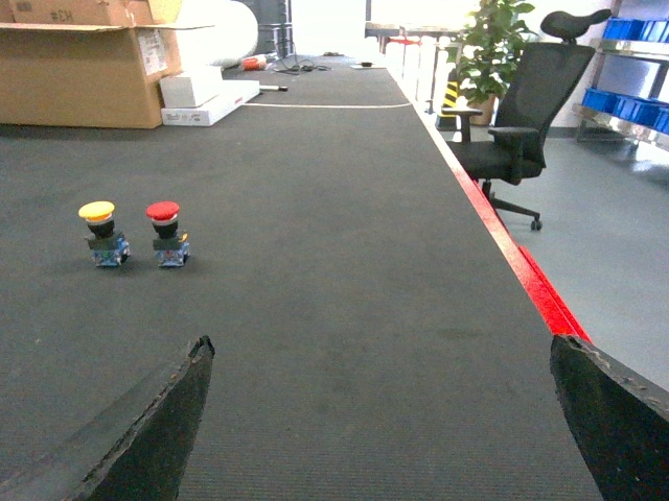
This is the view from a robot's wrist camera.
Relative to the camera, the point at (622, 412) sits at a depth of 0.08 m.
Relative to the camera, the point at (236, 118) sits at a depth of 1.24 m.
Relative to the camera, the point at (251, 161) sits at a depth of 0.92 m.
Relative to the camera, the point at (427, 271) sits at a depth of 0.54 m.
